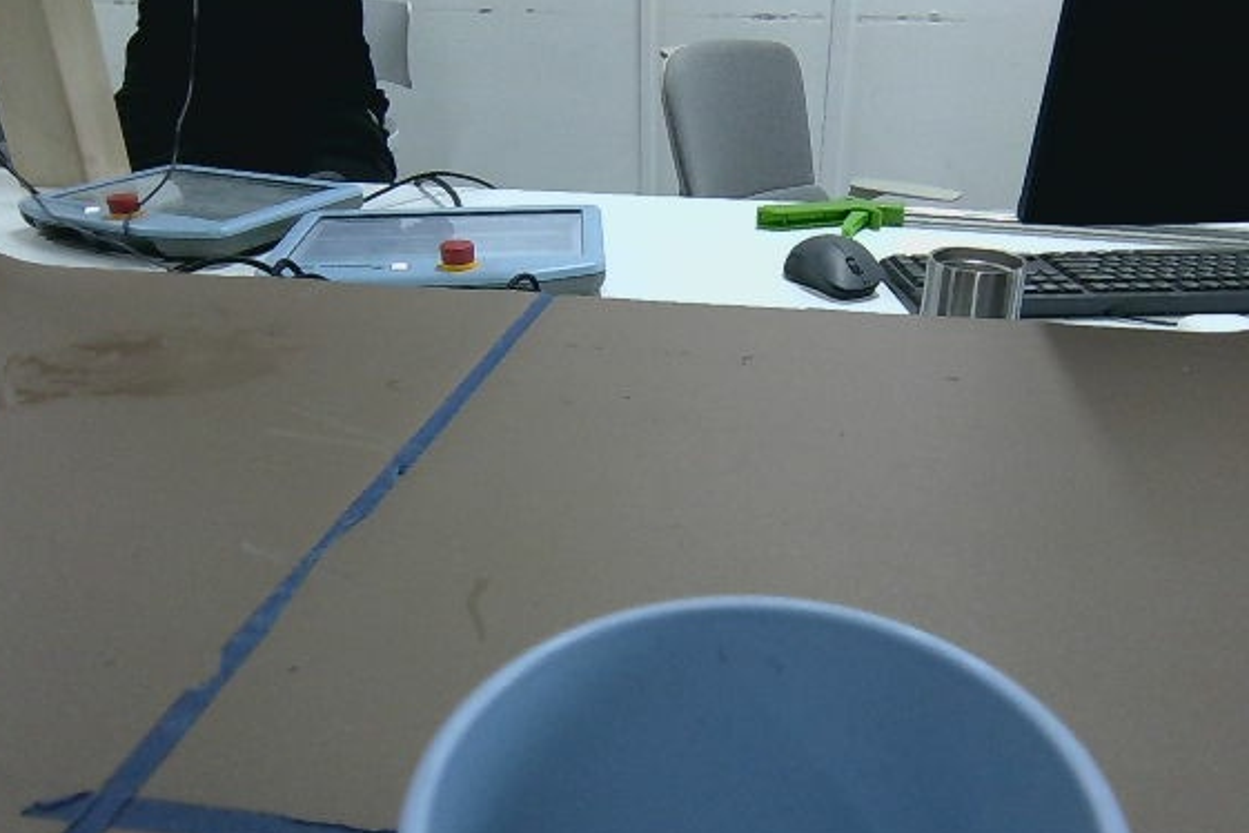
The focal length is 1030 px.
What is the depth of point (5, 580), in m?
0.34
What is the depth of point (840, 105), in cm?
233.6
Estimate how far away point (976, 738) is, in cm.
15.0
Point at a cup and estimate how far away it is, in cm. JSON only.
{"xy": [853, 796], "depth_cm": 16.9}
